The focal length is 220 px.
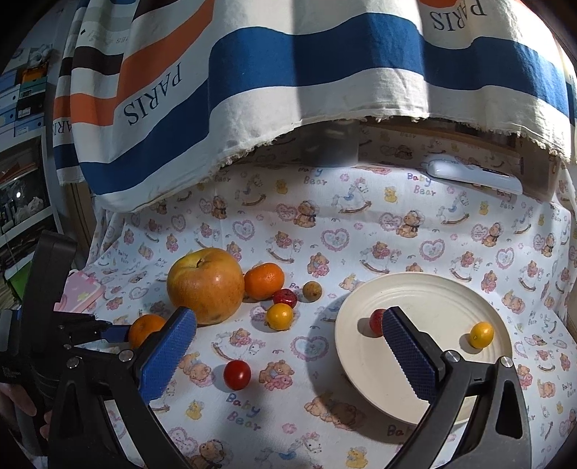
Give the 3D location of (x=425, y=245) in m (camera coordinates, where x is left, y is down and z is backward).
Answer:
(-0.174, 0.013, -0.246)

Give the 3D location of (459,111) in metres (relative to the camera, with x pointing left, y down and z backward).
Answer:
(-0.227, -0.168, -0.198)

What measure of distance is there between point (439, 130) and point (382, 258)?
26.3 centimetres

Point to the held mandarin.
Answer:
(146, 331)

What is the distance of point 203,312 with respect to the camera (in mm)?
195

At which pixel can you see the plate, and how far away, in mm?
(428, 289), 230 mm

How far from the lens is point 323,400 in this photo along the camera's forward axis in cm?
14.1

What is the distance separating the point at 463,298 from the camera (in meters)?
0.201

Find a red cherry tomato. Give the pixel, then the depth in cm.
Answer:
[237,374], 15.1 cm

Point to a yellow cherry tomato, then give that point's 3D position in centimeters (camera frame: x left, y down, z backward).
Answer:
(279, 316), at (0.9, 8.0, -20.9)

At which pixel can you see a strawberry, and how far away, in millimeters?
(285,297), 235 millimeters

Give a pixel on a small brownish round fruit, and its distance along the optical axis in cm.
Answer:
(312, 291), 24.8 cm

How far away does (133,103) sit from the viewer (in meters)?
0.230

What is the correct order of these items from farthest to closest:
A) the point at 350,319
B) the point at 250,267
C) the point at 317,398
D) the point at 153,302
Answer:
the point at 250,267 > the point at 153,302 > the point at 350,319 > the point at 317,398

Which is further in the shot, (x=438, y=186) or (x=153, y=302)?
(x=153, y=302)

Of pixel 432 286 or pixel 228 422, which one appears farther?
pixel 432 286

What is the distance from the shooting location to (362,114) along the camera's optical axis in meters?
0.175

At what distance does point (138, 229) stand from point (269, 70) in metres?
0.393

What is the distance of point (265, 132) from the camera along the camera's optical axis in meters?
0.166

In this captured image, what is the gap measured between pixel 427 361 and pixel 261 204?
0.862ft

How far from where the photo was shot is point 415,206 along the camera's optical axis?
23.0 cm

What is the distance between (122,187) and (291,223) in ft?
0.914

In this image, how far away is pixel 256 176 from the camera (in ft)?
0.927
